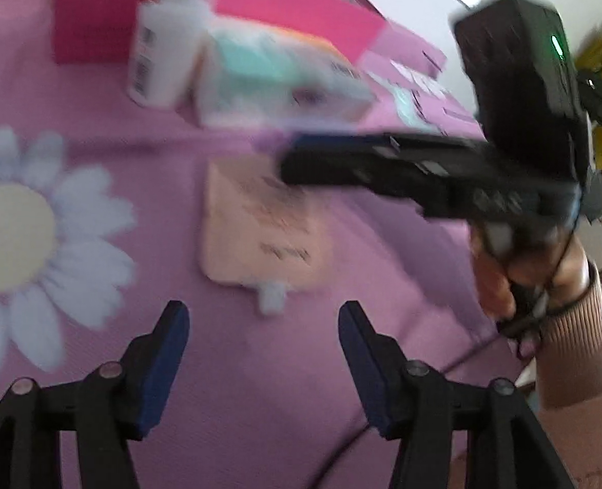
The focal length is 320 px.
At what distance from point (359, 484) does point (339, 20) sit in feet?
1.076

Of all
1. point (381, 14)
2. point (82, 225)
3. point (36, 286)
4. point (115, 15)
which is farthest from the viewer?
point (381, 14)

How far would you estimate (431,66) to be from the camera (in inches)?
21.41

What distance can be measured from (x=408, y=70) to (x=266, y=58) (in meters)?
0.432

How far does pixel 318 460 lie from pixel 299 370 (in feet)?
0.153

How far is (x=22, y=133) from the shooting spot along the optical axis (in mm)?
110

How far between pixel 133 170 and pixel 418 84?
1.563 feet

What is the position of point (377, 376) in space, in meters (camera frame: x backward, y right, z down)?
(-0.081, 0.022, 0.037)

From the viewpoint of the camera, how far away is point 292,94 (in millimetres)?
180

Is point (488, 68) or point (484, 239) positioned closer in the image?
point (488, 68)

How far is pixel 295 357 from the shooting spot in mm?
144

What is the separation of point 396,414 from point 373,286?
12.3 cm

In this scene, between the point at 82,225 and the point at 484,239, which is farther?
the point at 484,239

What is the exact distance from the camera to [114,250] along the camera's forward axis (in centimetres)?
12.6

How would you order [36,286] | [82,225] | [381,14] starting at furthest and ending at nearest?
1. [381,14]
2. [82,225]
3. [36,286]

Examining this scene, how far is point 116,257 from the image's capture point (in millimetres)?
125

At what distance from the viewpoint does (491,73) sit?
0.123 m

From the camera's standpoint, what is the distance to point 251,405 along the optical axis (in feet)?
0.405

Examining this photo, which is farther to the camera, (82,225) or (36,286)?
(82,225)

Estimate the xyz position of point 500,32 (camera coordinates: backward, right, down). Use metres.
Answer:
(-0.104, 0.101, -0.099)

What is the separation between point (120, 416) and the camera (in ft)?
0.191

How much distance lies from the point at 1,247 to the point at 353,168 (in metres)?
0.164

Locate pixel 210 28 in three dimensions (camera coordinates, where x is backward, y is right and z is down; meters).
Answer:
(-0.159, -0.053, -0.136)
